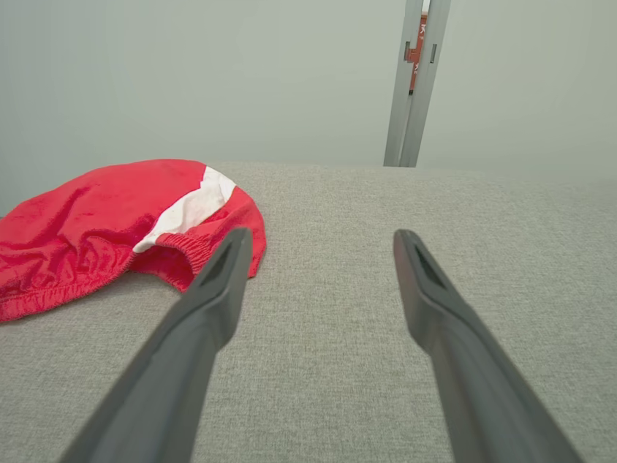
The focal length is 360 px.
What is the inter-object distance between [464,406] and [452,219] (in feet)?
1.06

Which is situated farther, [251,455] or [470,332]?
[251,455]

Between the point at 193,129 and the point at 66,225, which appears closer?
the point at 66,225

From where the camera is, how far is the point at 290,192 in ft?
1.32

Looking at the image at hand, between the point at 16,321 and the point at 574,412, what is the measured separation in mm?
364

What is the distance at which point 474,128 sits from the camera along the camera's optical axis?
0.77 meters

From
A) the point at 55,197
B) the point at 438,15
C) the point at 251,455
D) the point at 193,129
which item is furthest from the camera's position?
the point at 193,129

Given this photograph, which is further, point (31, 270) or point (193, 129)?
point (193, 129)

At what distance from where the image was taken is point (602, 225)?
360 mm

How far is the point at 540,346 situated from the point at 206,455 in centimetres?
21.7

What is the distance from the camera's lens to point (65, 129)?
2.508 ft

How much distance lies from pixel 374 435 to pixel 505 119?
768mm

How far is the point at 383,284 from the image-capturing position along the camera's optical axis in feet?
0.91

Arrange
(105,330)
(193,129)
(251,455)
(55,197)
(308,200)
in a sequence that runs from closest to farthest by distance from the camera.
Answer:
1. (251,455)
2. (105,330)
3. (55,197)
4. (308,200)
5. (193,129)

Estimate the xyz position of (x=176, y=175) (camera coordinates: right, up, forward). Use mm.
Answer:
(-125, 54, 338)

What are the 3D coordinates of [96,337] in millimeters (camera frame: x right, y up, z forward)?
(-140, -70, 236)

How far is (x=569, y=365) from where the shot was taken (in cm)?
22.4

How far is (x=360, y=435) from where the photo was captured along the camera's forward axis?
0.19 m

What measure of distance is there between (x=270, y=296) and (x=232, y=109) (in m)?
0.58

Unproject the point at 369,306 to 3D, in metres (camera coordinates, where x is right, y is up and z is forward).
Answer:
(0.045, -0.054, 0.260)

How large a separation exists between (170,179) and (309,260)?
0.485 feet

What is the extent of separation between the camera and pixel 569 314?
256 mm

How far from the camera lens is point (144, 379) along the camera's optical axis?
6.2 cm
